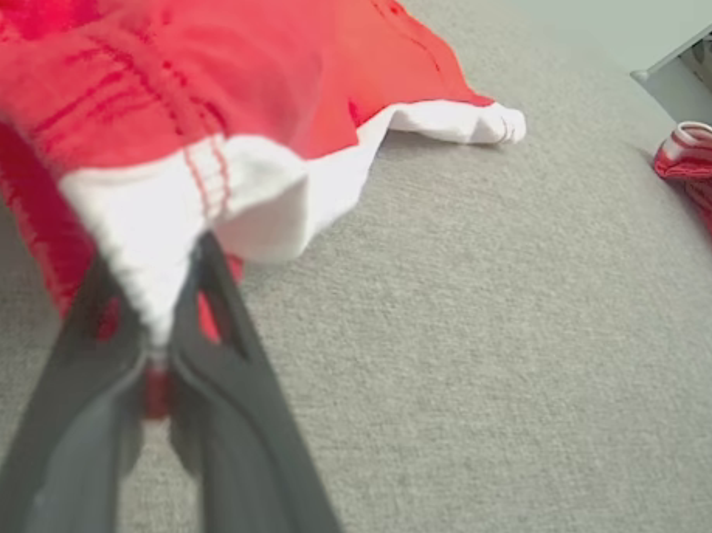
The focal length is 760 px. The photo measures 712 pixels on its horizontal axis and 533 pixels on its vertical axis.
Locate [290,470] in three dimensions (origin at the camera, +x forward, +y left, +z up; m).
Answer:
(0.071, 0.006, -0.018)

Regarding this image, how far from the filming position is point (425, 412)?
0.23m

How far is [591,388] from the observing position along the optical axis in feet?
0.99

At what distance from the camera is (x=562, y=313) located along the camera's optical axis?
0.32 meters

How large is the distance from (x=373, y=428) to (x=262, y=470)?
14.1 cm

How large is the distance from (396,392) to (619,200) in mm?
252

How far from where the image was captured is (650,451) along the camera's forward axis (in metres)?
0.31

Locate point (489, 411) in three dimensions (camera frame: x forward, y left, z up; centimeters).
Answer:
(24.9, -3.8, -4.3)

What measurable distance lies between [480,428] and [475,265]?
64 mm

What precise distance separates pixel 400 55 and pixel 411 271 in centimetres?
9.9

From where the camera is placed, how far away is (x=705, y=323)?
42.7 cm

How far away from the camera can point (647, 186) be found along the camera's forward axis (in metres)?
0.49

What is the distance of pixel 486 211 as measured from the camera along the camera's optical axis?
314mm

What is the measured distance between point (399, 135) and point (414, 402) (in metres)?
0.11

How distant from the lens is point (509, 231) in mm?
319

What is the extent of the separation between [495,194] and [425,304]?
9.2 cm

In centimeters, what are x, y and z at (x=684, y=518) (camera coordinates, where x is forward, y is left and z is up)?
(31.1, -11.1, -8.8)

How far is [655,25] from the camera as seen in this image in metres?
1.27
